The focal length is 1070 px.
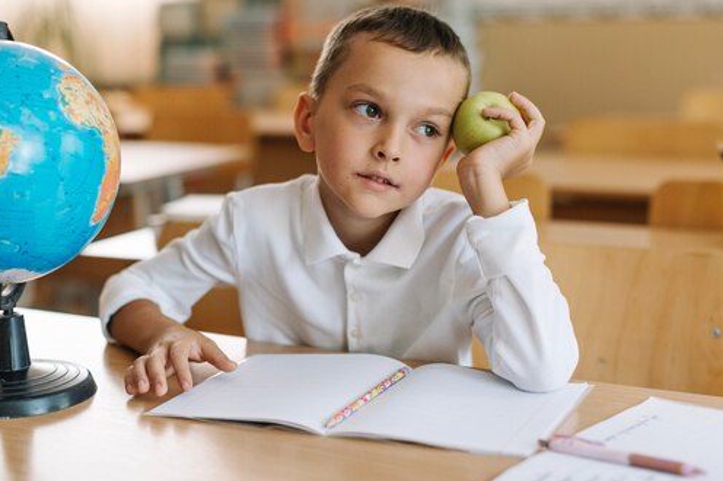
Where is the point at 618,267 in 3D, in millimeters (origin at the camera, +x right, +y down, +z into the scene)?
(392, 41, 1635)

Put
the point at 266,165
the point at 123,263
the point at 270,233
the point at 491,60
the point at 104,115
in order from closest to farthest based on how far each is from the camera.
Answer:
the point at 104,115, the point at 270,233, the point at 123,263, the point at 266,165, the point at 491,60

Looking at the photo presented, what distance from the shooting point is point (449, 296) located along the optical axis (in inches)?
58.0

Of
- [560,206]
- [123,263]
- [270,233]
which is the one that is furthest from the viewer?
[560,206]

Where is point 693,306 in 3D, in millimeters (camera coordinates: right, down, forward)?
(485, 97, 1571)

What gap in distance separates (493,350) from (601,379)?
0.45 metres

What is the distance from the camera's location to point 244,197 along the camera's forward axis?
1.59 metres

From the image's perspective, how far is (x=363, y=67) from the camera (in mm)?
1408

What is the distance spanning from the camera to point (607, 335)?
165cm

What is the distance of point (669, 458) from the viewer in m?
1.02

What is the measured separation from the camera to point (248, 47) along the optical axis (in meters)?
6.67

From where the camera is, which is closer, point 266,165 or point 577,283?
point 577,283

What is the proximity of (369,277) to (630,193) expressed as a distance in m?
1.65

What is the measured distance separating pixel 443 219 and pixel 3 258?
62 centimetres

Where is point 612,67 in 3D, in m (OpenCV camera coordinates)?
(1.54, -1.06, 6.55)

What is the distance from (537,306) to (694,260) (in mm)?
414

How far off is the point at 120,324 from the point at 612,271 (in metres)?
0.74

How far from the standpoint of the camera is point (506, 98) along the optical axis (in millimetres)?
1368

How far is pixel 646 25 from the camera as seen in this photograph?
6.32 m

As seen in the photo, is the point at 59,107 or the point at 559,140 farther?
the point at 559,140

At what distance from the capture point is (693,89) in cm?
630

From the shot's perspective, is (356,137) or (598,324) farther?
(598,324)

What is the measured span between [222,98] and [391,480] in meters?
5.09
